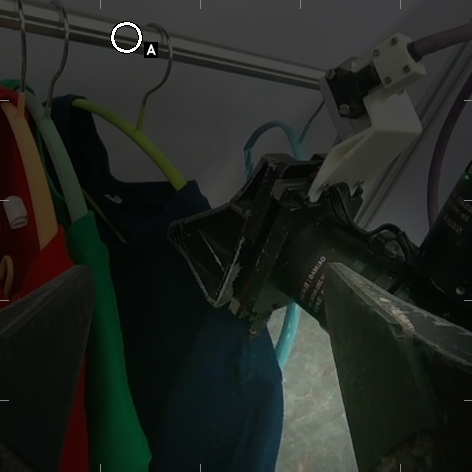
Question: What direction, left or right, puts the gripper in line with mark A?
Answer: left

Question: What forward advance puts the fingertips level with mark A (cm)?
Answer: about 21 centimetres

